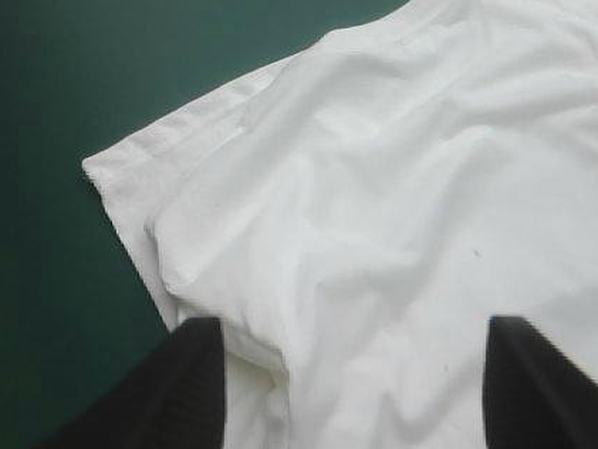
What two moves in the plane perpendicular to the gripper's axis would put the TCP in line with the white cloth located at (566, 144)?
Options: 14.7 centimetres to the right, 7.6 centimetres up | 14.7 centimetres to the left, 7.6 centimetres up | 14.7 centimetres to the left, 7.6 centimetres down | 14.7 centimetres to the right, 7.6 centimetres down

14.7 centimetres to the right, 7.6 centimetres down

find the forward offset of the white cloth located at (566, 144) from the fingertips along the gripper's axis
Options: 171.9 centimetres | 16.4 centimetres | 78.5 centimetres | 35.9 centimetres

35.9 centimetres

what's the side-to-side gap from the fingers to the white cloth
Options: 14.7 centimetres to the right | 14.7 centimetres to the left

14.7 centimetres to the right

